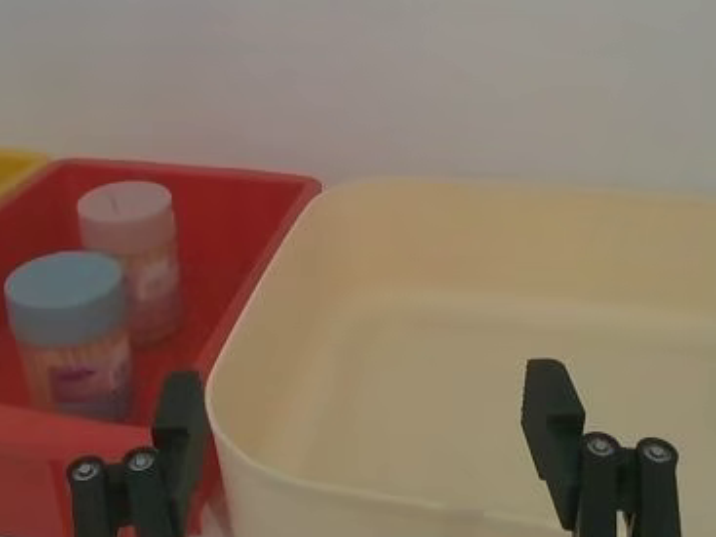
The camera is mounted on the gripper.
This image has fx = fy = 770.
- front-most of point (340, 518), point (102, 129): Point (340, 518)
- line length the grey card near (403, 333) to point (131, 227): Not in the image
